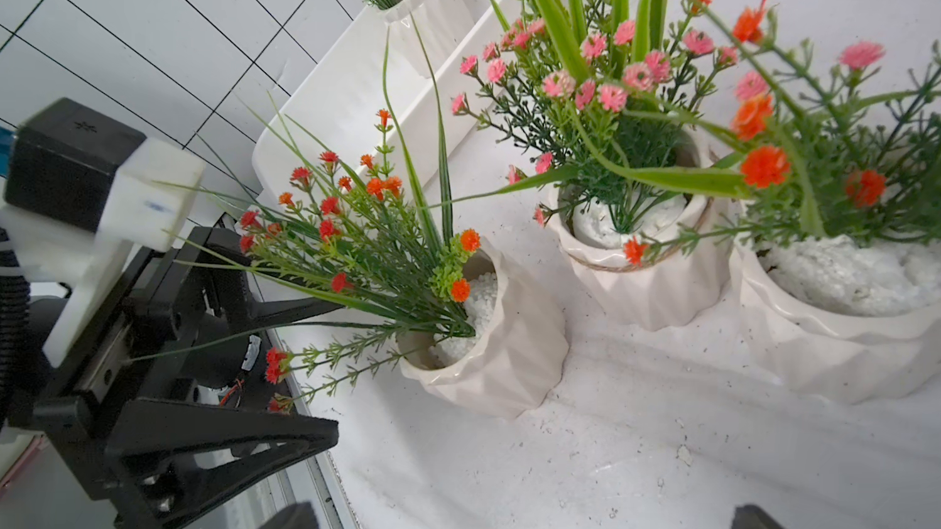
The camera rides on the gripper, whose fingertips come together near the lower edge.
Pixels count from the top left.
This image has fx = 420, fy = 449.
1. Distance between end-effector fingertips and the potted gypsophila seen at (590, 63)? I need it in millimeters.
148 millimeters.
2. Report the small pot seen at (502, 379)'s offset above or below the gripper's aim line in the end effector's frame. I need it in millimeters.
Down: 59 millimeters.
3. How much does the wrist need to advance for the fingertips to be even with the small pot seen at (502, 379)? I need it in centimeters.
12.4 centimeters.
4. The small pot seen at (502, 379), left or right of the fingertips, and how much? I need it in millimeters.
Left: 12 millimeters.
